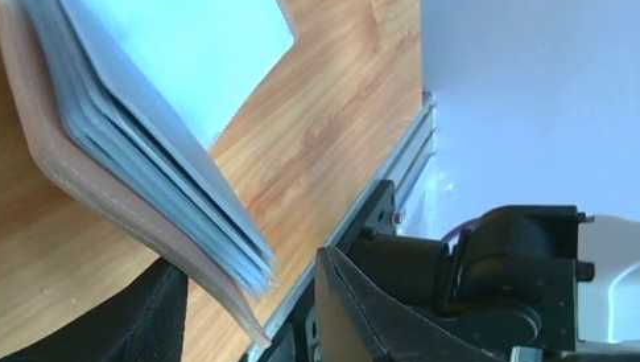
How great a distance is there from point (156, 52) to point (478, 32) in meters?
0.508

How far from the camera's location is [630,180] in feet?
2.100

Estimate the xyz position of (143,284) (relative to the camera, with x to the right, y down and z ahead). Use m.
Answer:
(-0.035, 0.020, 0.109)

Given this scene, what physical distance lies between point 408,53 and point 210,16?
368mm

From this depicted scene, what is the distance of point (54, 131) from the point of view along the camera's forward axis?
0.105 meters

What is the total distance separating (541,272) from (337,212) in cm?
13.0

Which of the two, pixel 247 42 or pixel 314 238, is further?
pixel 314 238

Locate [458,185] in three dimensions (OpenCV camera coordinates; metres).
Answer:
(0.166, 0.006, 0.715)

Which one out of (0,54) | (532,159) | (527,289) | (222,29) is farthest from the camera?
(532,159)

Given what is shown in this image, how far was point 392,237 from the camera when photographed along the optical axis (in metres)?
0.414

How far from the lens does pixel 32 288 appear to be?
0.153m

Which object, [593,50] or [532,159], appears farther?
[532,159]

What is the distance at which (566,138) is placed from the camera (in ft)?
2.113

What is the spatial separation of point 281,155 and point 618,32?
0.436 metres

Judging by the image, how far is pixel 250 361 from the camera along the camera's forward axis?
28.7 centimetres

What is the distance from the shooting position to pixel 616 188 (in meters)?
0.648

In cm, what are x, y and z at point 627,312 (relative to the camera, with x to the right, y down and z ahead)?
(16.7, 7.2, 32.9)

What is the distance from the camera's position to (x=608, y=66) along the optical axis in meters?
0.599

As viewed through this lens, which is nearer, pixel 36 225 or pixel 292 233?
pixel 36 225

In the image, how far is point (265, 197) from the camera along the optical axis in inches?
11.38

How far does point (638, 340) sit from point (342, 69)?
233 mm

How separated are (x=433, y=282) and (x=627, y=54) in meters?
0.363

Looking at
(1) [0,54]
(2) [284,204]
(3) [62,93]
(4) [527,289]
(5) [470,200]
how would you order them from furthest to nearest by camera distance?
(5) [470,200] > (4) [527,289] > (2) [284,204] > (1) [0,54] > (3) [62,93]
